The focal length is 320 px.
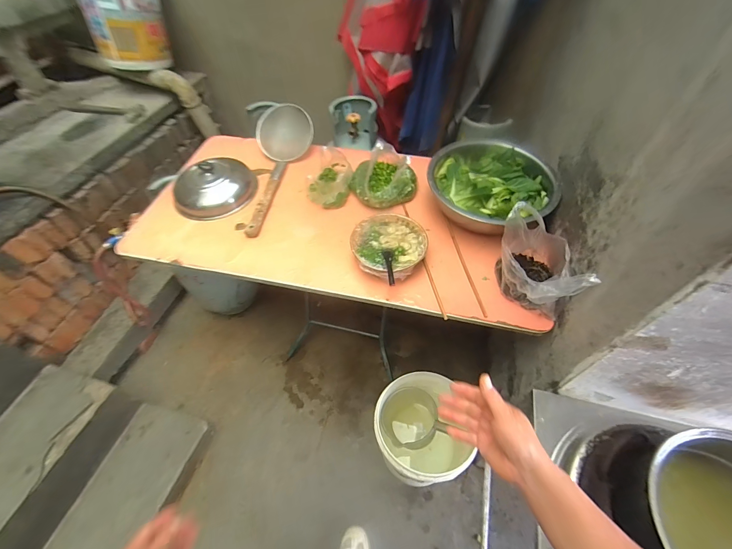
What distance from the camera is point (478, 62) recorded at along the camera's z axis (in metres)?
1.070

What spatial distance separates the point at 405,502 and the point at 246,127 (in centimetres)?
187.6

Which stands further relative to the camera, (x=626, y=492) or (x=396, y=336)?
(x=396, y=336)

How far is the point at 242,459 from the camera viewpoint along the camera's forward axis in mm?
1234

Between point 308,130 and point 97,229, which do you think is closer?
point 308,130

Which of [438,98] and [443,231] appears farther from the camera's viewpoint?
[438,98]

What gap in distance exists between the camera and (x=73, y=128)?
128.5 cm

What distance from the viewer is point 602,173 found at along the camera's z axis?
67.3 cm

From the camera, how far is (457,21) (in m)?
0.947

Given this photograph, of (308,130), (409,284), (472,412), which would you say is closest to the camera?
(472,412)

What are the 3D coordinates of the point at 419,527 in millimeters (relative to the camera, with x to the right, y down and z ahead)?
(184, 877, 1124)

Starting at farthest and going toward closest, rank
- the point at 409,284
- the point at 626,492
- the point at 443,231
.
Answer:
the point at 443,231, the point at 409,284, the point at 626,492

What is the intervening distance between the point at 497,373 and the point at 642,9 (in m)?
1.023

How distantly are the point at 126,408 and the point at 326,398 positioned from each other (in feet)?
2.422

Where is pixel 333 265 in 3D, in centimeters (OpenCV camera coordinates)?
(-8.8, -2.5, 89.1)

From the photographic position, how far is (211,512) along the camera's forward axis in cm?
113.1

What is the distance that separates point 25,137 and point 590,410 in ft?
6.547

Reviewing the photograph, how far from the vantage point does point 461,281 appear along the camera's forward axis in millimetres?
823

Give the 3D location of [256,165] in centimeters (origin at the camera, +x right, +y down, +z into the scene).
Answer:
(-36.3, -36.3, 108.1)

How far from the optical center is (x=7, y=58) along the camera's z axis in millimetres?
1175

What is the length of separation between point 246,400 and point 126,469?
428mm

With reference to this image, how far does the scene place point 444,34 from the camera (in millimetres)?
978

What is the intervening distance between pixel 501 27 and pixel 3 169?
68.39 inches
